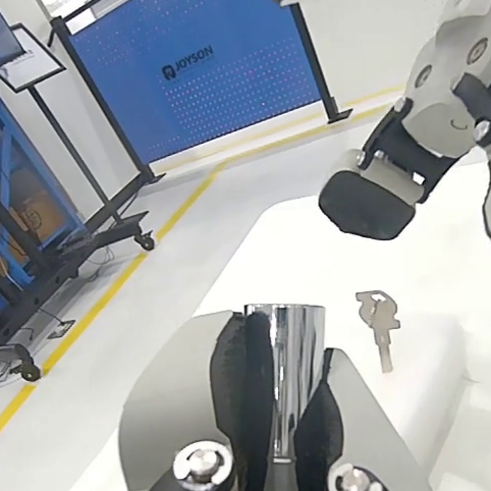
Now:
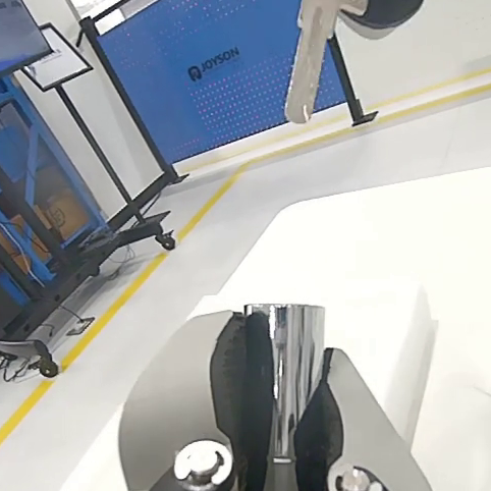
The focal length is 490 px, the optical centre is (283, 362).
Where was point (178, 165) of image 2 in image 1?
[154, 165]
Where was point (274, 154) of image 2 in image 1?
[251, 152]
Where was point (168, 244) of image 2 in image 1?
[147, 245]
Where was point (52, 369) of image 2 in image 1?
[34, 373]
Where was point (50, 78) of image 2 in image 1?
[22, 79]
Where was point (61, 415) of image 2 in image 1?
[45, 419]
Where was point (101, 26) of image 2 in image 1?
[72, 26]
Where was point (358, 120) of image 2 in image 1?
[333, 118]
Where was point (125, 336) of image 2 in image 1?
[108, 338]
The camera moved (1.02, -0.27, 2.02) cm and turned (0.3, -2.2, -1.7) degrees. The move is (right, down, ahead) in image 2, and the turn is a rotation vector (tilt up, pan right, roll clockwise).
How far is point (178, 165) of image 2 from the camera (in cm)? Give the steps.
Match in image 1: (154, 165)
Lens distortion: small
Without the rotation = (154, 165) rotated by (-0.3, 2.2, 1.7) degrees = (180, 166)
Shift in x = 180 - 178 = 2 px, too small to triangulate
Depth ~ 360.5 cm
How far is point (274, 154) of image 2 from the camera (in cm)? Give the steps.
Match in image 1: (251, 152)
Lens distortion: small
Without the rotation = (251, 152) rotated by (-0.3, 2.2, 1.7) degrees = (276, 155)
Shift in x = 276 - 274 = 2 px, too small to triangulate
Depth ~ 313.3 cm
